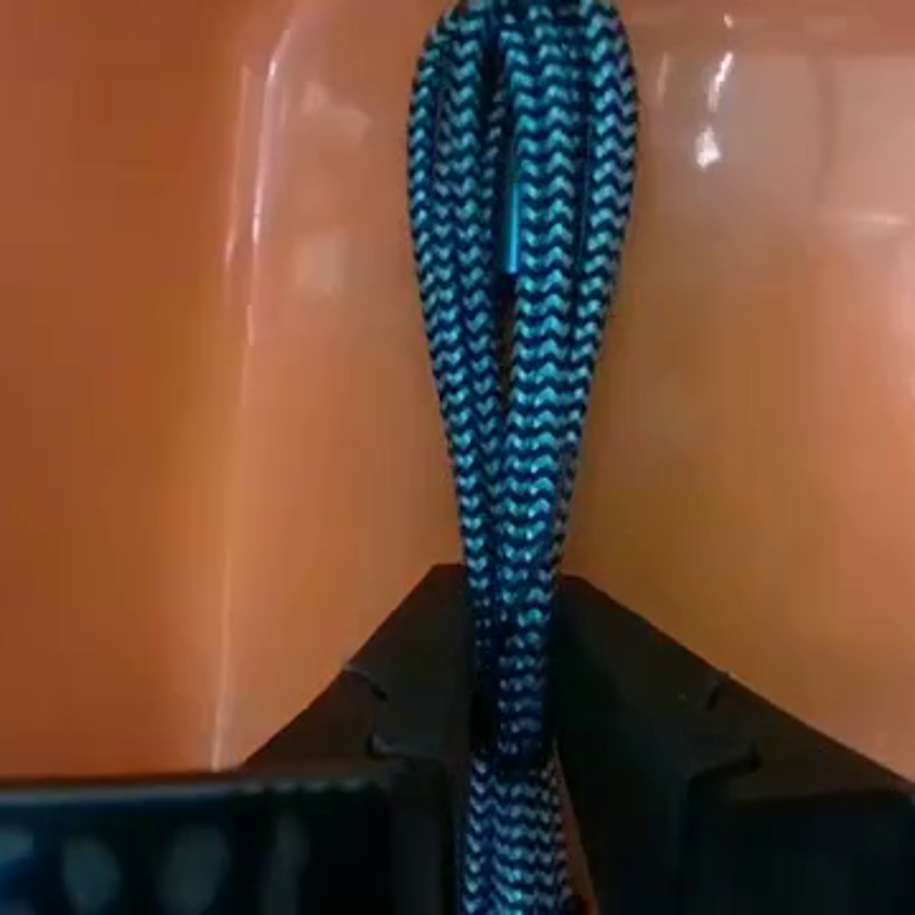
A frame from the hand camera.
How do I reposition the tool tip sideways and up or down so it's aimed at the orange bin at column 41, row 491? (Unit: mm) 60 mm left, then 18 mm up
